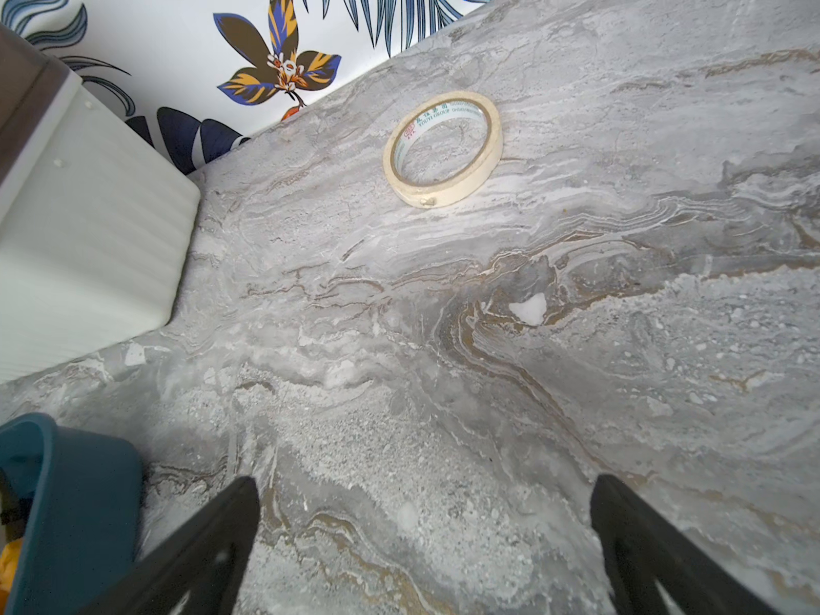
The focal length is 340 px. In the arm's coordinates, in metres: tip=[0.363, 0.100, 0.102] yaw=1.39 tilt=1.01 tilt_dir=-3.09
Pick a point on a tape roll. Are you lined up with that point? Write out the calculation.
Tape roll: at (445, 185)
Going straight down, the gripper lands at: (494, 501)
Offset right in the image ≈ -0.017 m
Offset up in the image ≈ 0.187 m
Image right, in the arm's axes = (cos(yaw), sin(yaw)) = (cos(1.39), sin(1.39)) = (0.180, 0.984)
Image up, in the arm's axes = (-sin(yaw), cos(yaw)) = (-0.984, 0.180)
Move = offset right × image right + offset up × image up = -0.017 × (0.180, 0.984) + 0.187 × (-0.984, 0.180) = (-0.187, 0.017) m
Goal = tip + move = (0.363, 0.100) + (-0.187, 0.017) = (0.176, 0.117) m
Distance to move = √((-0.187)² + 0.017²) = 0.188 m
Lined up (within 0.02 m)? 0.188 ≥ 0.02, so no
